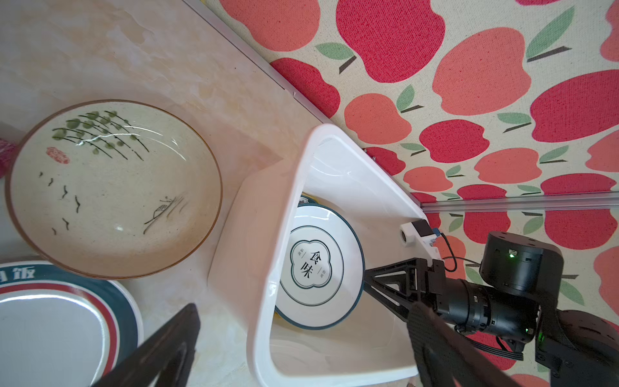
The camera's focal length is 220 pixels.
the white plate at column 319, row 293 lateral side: right
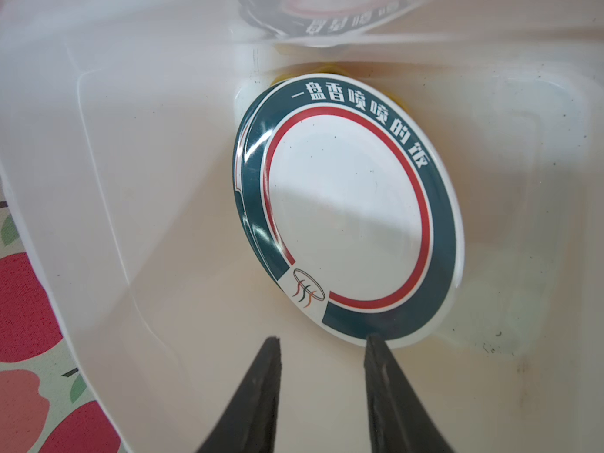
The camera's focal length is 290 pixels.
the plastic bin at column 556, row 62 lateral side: right
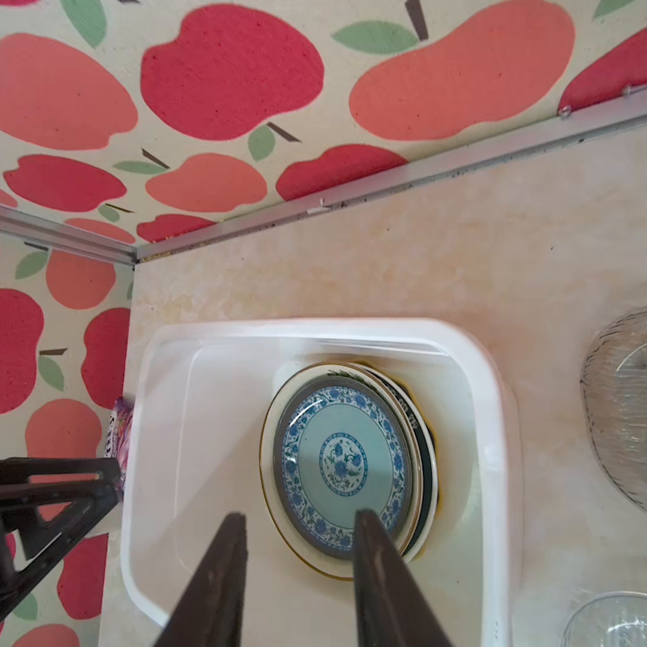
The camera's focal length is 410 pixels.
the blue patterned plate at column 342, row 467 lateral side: right
